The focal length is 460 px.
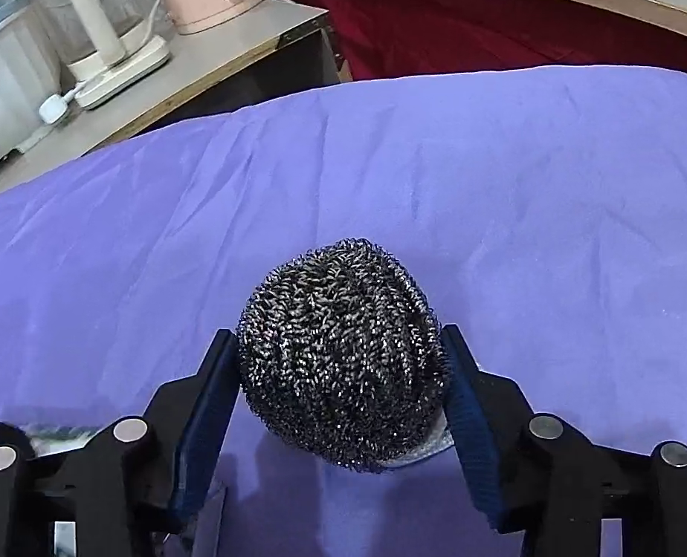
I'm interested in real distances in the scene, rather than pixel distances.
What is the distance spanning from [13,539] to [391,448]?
0.281 ft

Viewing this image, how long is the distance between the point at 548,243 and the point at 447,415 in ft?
0.255

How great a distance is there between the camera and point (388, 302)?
0.107m

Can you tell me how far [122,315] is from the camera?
0.598 feet

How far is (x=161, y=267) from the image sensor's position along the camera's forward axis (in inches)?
7.47

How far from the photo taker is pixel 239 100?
47.2 centimetres

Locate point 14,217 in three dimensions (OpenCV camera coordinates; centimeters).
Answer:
(-24.1, -3.8, 27.3)

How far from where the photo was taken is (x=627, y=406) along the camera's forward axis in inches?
4.30

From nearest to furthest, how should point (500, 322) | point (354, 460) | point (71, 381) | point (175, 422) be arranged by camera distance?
1. point (175, 422)
2. point (354, 460)
3. point (500, 322)
4. point (71, 381)

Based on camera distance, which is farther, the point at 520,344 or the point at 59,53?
the point at 59,53

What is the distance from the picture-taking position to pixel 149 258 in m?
0.195

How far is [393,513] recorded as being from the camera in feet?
0.374

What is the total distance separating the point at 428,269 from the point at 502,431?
0.081 m

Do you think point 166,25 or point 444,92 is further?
point 166,25

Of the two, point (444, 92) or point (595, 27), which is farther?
point (595, 27)

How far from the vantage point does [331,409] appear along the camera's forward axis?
0.338 ft

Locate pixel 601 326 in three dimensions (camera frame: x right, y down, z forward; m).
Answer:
(0.079, 0.017, 0.126)

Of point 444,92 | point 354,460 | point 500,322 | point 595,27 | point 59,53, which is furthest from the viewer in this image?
point 59,53

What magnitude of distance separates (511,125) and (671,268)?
0.096 metres

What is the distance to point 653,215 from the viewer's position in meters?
0.143

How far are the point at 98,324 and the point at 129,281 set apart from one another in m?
0.025

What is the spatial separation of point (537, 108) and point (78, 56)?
585 millimetres

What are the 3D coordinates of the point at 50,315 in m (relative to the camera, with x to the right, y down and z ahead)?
(-0.146, 0.022, 0.198)
